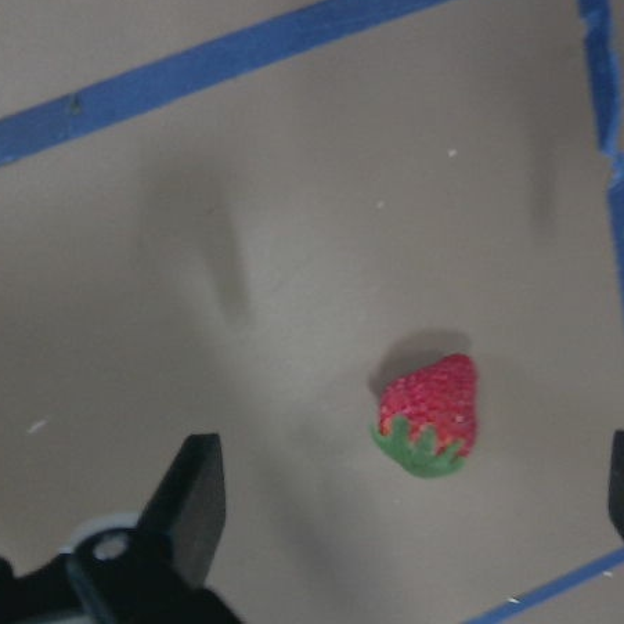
(1) Tell me the distance between the camera and the strawberry at (x=424, y=430). In centimetres, please.
Solution: 20.2 centimeters.
(2) In this image, is the strawberry at (x=424, y=430) narrower than 1 centimeter? (Y/N)
Solution: N.
